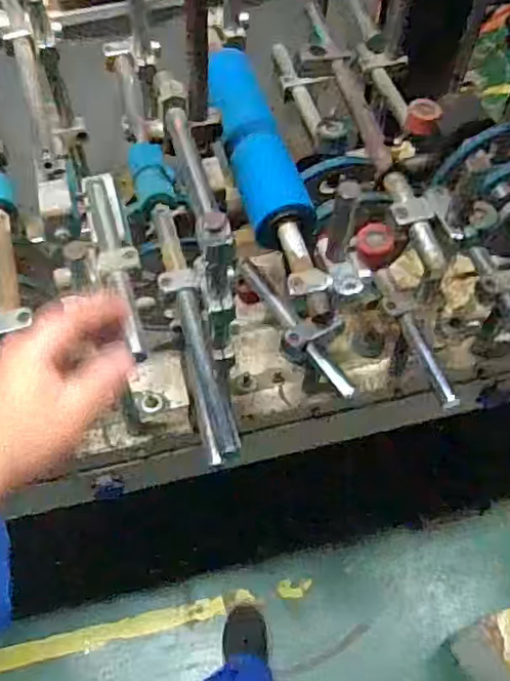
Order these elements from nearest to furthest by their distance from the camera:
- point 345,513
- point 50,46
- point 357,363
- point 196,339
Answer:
point 196,339 < point 50,46 < point 357,363 < point 345,513

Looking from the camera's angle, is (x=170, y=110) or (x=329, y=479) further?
(x=329, y=479)

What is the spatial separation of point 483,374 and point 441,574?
27.01 inches

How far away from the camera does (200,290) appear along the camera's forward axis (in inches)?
28.11

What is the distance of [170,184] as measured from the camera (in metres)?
0.805

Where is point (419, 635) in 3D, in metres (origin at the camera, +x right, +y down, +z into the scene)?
(0.377, 0.684, 1.437)

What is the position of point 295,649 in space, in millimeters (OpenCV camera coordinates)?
(94, 739, 1456)

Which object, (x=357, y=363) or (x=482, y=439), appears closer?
(x=357, y=363)

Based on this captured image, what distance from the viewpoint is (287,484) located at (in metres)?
1.583

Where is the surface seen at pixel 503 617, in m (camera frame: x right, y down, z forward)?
(0.483, 0.546, 1.233)

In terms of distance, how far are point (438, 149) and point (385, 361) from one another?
0.430m

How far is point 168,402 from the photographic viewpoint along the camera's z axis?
3.304 feet

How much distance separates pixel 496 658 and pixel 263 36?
4.111ft

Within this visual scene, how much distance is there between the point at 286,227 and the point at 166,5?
17.58 inches

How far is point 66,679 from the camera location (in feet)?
4.506

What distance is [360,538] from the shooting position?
1539mm

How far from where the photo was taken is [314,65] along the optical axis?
875mm

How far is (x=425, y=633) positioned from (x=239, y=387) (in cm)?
85.1

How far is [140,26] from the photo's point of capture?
946 millimetres

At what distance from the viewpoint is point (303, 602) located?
149.9 cm

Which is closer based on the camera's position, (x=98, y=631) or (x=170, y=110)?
(x=170, y=110)

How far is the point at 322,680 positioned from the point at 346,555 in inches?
11.47

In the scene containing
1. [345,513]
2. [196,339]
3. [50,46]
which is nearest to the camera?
[196,339]
